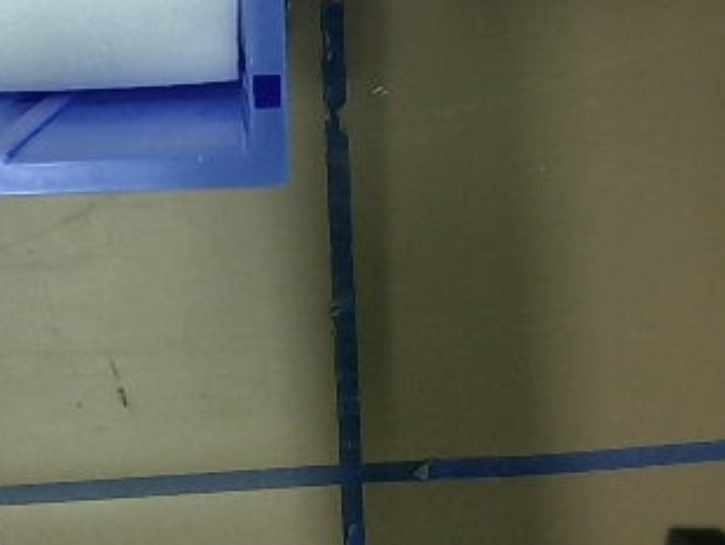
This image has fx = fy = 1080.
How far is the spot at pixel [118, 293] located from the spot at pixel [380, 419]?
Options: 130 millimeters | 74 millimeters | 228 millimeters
130 millimeters
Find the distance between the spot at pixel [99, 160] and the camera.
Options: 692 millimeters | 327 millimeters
327 millimeters
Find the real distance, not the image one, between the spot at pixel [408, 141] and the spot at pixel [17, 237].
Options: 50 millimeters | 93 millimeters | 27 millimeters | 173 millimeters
173 millimeters
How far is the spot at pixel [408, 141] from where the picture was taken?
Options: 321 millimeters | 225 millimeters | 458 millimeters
458 millimeters
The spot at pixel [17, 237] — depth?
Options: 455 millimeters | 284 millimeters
455 millimeters
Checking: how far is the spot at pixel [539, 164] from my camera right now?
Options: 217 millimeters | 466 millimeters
466 millimeters
